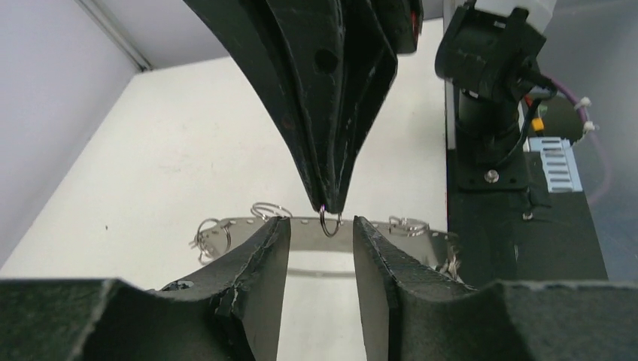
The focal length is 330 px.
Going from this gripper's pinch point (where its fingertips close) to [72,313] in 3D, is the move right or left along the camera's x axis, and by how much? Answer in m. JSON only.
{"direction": "left", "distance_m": 0.023}

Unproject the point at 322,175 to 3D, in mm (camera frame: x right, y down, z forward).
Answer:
(-1, -3, 156)

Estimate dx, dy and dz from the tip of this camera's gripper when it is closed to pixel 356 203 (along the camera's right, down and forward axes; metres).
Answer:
(0.041, 0.008, 0.256)

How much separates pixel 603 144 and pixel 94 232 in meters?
0.728

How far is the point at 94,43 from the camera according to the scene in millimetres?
679

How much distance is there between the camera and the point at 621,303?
32mm

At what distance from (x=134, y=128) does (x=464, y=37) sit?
0.654 meters

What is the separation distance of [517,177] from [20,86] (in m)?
0.788

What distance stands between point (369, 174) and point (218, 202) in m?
0.229

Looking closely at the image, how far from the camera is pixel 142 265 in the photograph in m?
0.472

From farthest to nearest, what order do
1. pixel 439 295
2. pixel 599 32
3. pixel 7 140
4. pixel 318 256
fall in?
1. pixel 7 140
2. pixel 599 32
3. pixel 318 256
4. pixel 439 295

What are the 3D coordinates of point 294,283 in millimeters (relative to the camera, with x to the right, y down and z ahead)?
(-34, 117, 377)

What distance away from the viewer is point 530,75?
0.293 metres

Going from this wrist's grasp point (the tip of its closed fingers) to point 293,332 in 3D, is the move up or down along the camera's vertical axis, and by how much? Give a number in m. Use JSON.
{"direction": "down", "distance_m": 0.141}

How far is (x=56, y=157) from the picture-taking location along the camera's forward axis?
61.5 centimetres

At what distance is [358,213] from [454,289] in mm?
328

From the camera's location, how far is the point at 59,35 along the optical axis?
0.619 metres

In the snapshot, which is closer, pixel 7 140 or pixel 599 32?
pixel 599 32

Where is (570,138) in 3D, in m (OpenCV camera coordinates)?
(0.274, -0.049, 0.359)

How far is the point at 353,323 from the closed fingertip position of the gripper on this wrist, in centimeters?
22.3

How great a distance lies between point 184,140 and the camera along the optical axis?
599mm

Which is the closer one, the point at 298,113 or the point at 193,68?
the point at 298,113

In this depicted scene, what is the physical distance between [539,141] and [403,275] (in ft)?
1.218

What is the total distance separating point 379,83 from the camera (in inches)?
6.20

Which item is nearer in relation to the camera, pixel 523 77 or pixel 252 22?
pixel 252 22

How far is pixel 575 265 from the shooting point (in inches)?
11.54

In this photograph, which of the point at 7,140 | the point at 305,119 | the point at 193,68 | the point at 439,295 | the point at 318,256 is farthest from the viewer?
the point at 193,68
